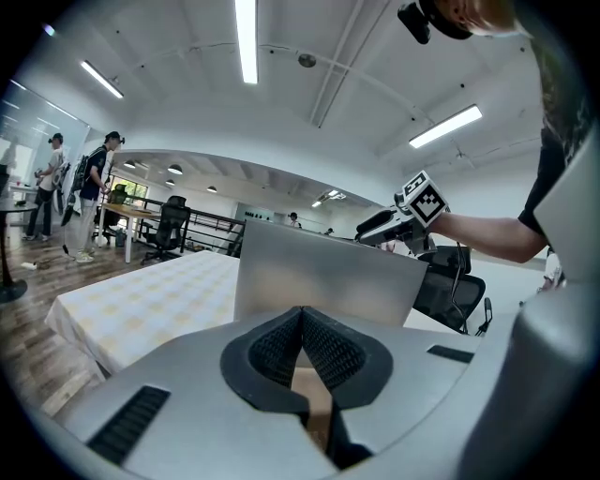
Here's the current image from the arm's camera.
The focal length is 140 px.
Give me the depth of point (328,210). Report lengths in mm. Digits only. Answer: 5784
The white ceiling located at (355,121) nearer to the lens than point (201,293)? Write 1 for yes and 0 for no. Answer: 0
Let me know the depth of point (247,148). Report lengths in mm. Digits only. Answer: 2820
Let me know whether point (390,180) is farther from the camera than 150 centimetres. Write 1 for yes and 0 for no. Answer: 1
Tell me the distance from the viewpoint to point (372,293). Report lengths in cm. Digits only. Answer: 22.7
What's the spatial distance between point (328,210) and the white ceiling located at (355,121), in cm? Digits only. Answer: 353.1
